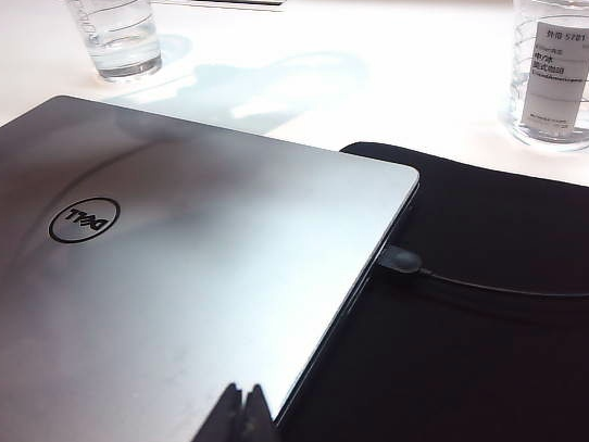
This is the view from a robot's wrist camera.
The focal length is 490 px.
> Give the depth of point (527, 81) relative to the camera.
30.5 centimeters.
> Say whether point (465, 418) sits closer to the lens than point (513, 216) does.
Yes.
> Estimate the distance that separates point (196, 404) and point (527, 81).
26.5 centimeters.
